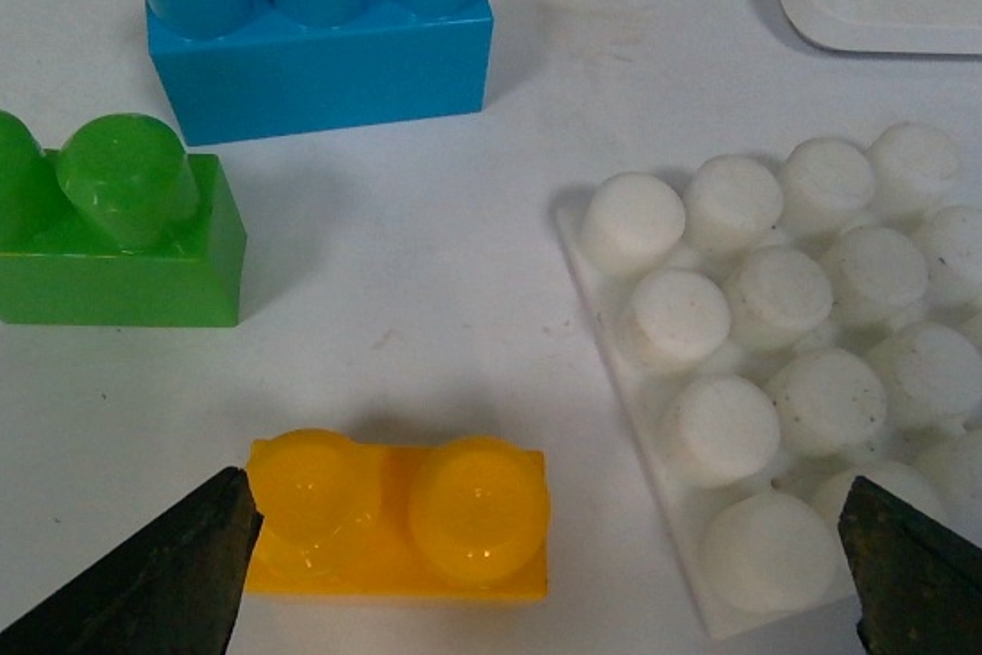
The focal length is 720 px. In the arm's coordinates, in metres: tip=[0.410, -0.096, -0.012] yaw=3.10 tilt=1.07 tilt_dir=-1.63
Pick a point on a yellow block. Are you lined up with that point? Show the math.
Yellow block: at (396, 516)
Going straight down, the gripper lands at: (520, 553)
Gap right in the image ~ -0.023 m
Gap up in the image ~ 0.009 m
Image right, in the arm's axes = (cos(yaw), sin(yaw)) = (cos(3.10), sin(3.10)) = (-0.999, 0.042)
Image up, in the arm's axes = (-sin(yaw), cos(yaw)) = (-0.042, -0.999)
Move = gap right * image right + gap up * image up = -0.023 * (-0.999, 0.042) + 0.009 * (-0.042, -0.999) = (0.023, -0.010) m
Target = tip + move = (0.410, -0.096) + (0.023, -0.010) = (0.433, -0.106) m
Length of the move = sqrt(0.023**2 + (-0.010)**2) = 0.025 m
Lined up (within 0.02 m)? 0.025 >= 0.02, so no
